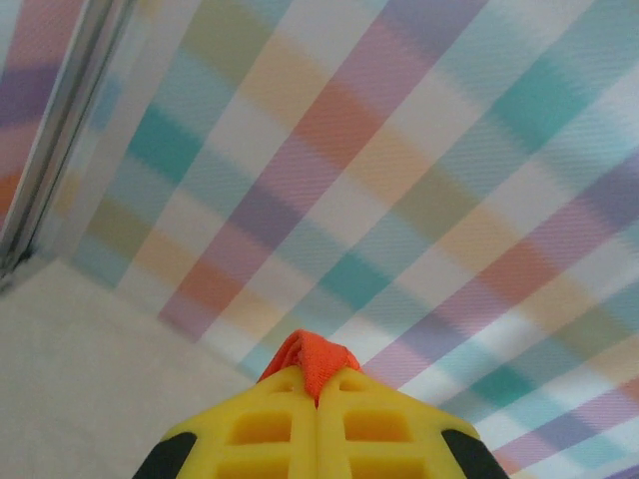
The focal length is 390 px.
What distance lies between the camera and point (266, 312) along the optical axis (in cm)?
68.4

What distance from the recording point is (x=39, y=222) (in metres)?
0.64

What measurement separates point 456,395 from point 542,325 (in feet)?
0.68

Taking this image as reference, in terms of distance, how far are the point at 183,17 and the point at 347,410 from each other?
52.8 cm

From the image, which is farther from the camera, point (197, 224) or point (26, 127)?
point (197, 224)

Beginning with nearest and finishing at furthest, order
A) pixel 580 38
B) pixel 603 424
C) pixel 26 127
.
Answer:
pixel 580 38
pixel 26 127
pixel 603 424

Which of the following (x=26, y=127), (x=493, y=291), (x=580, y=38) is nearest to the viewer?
(x=580, y=38)

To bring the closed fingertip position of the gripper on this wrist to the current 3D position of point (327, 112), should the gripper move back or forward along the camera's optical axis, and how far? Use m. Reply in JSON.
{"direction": "forward", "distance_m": 0.414}

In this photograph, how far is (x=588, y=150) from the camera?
491 millimetres

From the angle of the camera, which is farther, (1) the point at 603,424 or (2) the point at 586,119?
(1) the point at 603,424

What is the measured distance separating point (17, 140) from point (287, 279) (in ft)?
1.35

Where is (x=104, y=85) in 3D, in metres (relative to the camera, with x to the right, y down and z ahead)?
(-0.282, -0.210, 0.523)

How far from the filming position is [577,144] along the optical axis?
489 millimetres

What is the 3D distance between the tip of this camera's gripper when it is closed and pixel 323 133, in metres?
0.46

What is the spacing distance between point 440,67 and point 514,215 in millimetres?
229

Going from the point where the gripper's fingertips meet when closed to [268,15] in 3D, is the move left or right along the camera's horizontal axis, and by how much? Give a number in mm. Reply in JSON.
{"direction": "left", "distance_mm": 55}

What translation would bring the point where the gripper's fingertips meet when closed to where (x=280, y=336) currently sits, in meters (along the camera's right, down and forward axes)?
(-0.061, 0.138, 0.614)

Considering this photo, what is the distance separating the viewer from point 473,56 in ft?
1.50

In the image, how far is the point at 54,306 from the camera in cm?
60.8

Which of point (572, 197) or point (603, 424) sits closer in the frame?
point (572, 197)

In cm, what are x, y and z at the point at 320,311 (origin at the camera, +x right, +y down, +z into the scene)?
(1.2, 12.1, 66.9)

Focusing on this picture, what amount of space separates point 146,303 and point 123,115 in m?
0.34

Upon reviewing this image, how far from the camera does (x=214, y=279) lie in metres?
0.66

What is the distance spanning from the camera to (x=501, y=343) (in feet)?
2.16

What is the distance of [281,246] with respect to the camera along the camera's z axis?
0.61 metres

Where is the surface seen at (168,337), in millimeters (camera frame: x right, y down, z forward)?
(-260, 174, 698)

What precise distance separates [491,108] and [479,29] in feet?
0.30
